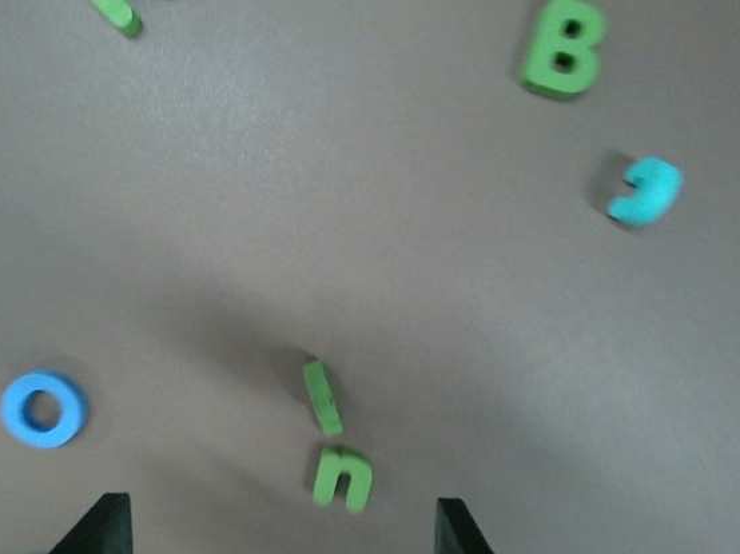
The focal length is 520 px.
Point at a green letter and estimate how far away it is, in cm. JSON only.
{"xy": [563, 63], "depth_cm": 20.5}
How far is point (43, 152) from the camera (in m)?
0.209
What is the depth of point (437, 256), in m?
0.219
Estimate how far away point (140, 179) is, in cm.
21.1
